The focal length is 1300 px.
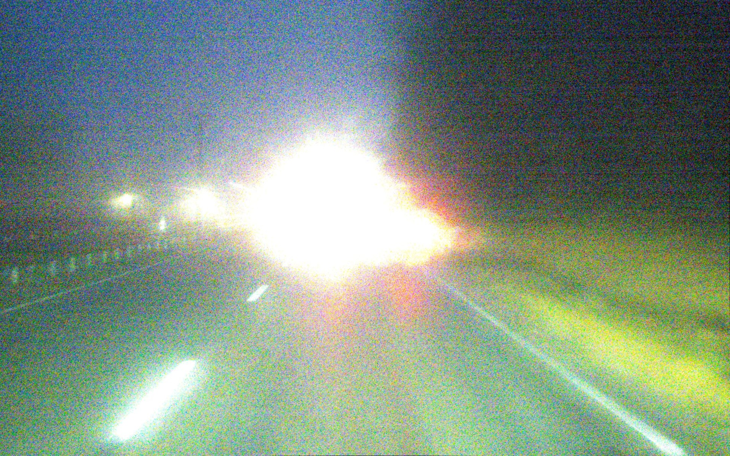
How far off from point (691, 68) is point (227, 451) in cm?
1949

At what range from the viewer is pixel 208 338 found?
14.5 metres

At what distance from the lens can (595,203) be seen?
3926 centimetres

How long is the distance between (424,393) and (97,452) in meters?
3.27

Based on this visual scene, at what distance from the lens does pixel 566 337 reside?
14345 mm

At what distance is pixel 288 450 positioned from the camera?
8.21 metres

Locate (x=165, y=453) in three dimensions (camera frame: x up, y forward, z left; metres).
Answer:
(-1.40, 7.99, 1.21)

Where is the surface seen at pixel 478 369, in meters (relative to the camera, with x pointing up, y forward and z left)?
(-1.39, 12.47, -1.11)

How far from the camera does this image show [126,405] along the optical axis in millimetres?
9675

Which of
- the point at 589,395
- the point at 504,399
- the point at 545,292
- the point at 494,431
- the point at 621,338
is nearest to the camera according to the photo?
the point at 494,431

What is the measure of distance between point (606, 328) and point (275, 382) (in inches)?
148

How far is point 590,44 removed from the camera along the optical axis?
33796 millimetres

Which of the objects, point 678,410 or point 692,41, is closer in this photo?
point 678,410

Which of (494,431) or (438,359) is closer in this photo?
(494,431)

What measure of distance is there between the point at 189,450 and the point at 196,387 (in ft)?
9.64

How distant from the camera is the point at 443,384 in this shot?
37.2 feet

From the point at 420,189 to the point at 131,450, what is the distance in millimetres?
21473

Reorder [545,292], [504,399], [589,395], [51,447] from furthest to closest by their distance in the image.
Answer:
[545,292] → [589,395] → [504,399] → [51,447]

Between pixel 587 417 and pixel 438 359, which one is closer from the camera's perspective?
pixel 587 417

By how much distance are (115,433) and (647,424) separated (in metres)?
3.80

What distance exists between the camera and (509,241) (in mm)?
36345

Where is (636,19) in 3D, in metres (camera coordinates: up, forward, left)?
(4.77, 30.71, -6.46)

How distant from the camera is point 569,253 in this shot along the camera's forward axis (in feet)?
87.4
